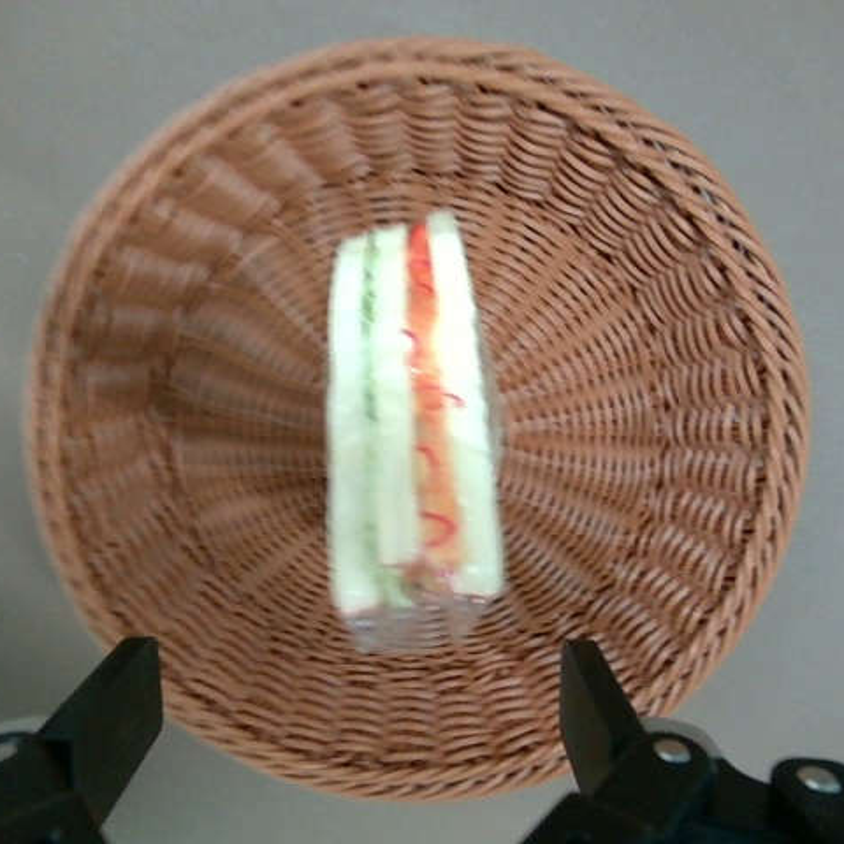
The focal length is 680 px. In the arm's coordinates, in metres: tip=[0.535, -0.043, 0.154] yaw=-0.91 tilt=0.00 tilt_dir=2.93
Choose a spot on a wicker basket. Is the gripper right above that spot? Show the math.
Wicker basket: at (201, 266)
Where the gripper would land: (370, 612)
Offset right in the picture ≈ -0.073 m
Offset up in the picture ≈ 0.100 m
Picture right, in the arm's axes = (cos(yaw), sin(yaw)) = (cos(-0.91), sin(-0.91)) = (0.614, -0.790)
Picture up, in the arm's axes = (-sin(yaw), cos(yaw)) = (0.790, 0.614)
Move = offset right · picture right + offset up · picture up = -0.073 · (0.614, -0.790) + 0.100 · (0.790, 0.614) = (0.034, 0.119) m
New position = tip + move = (0.535, -0.043) + (0.034, 0.119) = (0.569, 0.076) m
Length of the move = √(0.034² + 0.119²) = 0.124 m
Lined up (within 0.02 m)? 0.124 ≥ 0.02, so no
